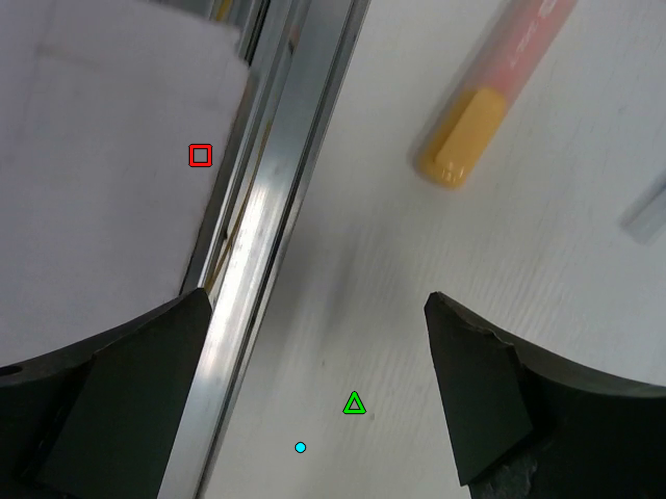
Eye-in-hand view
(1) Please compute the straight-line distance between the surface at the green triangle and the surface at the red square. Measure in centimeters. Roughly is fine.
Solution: My estimate is 15 centimetres.
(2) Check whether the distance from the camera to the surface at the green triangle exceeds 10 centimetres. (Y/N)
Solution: Y
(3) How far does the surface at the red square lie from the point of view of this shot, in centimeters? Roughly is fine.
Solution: 19 centimetres or so.
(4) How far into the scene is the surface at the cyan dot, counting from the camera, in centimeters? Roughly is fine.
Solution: Estimated at 21 centimetres.
